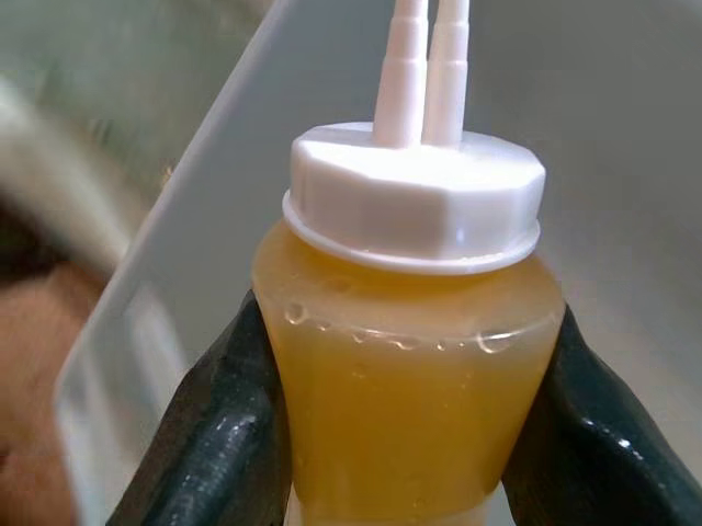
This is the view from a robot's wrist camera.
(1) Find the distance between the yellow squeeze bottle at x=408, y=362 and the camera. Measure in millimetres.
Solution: Somewhere near 55 mm.
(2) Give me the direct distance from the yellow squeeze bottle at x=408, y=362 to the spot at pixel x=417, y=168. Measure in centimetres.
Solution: I'd say 2.5 cm.
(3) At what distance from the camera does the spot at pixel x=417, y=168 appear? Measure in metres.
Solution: 0.057 m from the camera.
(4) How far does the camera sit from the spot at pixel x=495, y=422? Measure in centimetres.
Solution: Estimated at 6.1 cm.
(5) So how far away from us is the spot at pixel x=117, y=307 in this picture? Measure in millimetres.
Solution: 209 mm or so.
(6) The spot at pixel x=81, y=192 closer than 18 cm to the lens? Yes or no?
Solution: No.
